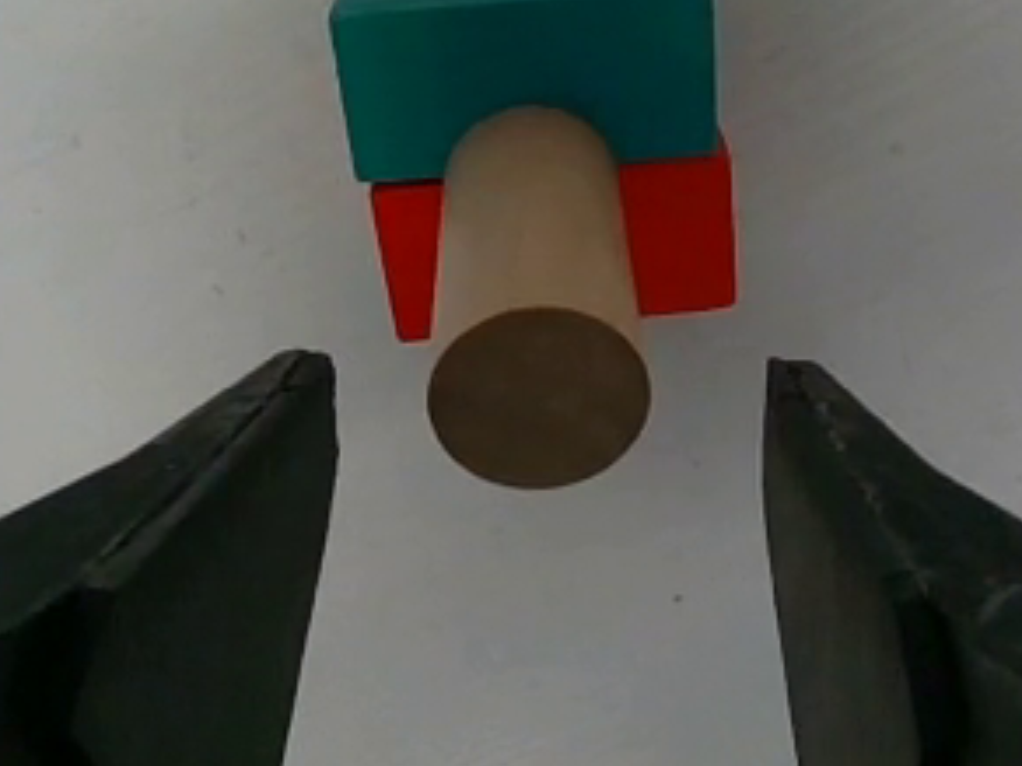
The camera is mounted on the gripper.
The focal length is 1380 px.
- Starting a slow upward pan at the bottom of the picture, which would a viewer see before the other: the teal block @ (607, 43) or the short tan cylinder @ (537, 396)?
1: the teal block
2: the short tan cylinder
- 2
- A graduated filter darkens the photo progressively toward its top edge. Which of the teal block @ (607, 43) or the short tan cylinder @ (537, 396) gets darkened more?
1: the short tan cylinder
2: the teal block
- 2
